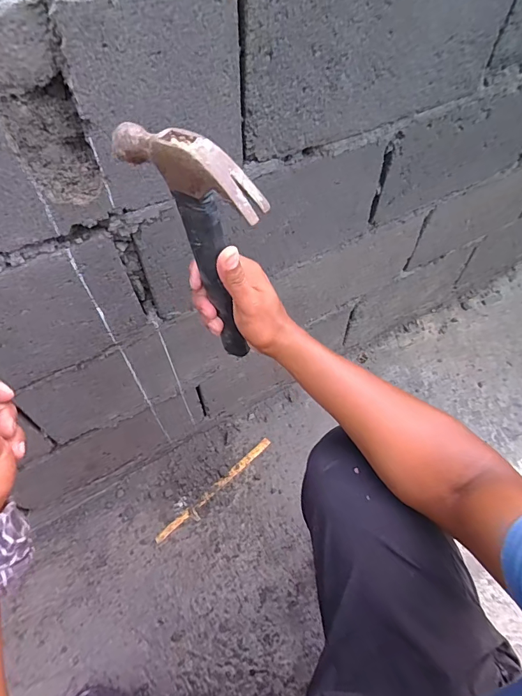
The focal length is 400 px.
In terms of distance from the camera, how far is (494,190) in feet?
2.919

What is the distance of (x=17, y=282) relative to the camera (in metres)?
0.444

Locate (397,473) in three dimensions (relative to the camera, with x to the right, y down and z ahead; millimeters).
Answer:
(141, 130, 413)

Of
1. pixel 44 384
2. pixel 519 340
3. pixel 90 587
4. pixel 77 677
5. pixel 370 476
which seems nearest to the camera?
pixel 370 476

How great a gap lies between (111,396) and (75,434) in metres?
0.105

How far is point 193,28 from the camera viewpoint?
352mm

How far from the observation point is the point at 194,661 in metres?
0.765

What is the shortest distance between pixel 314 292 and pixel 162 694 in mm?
810

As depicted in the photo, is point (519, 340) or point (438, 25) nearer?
point (438, 25)

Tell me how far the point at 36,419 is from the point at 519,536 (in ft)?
2.103

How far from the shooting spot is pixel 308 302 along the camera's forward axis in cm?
82.5

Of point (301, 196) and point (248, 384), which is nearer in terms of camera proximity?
point (301, 196)

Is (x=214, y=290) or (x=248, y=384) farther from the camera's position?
(x=248, y=384)

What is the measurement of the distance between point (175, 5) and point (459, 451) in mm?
473

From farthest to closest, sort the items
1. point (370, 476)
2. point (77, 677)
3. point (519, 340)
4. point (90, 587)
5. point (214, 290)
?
point (519, 340)
point (90, 587)
point (77, 677)
point (370, 476)
point (214, 290)

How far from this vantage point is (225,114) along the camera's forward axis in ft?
1.403

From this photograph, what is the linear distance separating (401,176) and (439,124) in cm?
8.8

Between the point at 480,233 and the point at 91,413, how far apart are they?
1018 mm

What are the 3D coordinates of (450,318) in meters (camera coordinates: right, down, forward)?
(0.588, -0.090, 1.241)

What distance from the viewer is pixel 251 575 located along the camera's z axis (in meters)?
0.845

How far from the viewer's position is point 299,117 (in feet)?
1.567

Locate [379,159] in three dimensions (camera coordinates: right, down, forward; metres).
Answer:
(0.181, -0.288, 0.612)

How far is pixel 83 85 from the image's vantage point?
34.1 centimetres
